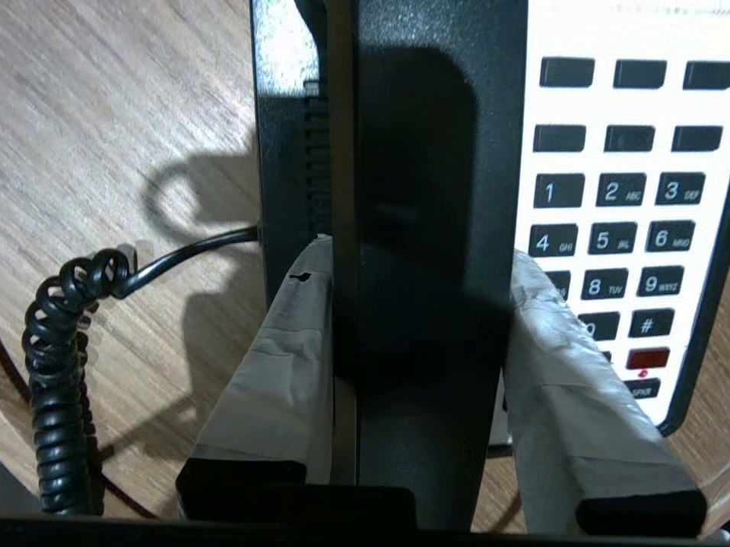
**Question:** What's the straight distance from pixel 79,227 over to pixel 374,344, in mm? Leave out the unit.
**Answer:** 120

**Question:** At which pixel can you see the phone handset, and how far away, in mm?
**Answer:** 427,189, 108 mm

